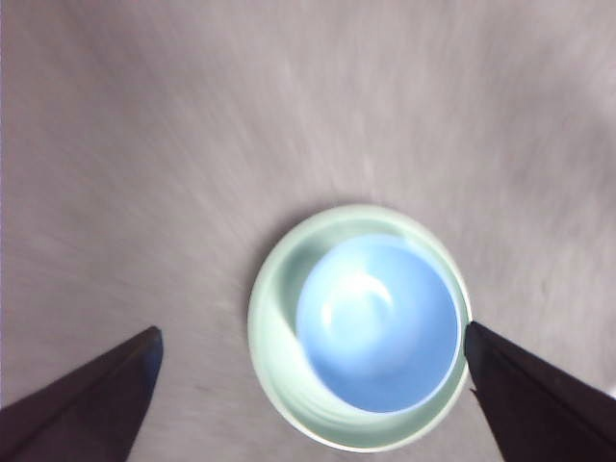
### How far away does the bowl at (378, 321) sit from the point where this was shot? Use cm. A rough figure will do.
40

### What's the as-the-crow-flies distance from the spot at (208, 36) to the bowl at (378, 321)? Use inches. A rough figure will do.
12

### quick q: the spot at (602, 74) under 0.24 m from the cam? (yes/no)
no

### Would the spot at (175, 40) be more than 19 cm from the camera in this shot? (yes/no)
yes

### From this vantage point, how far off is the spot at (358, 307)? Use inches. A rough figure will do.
16

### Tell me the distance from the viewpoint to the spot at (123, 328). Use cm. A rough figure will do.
36

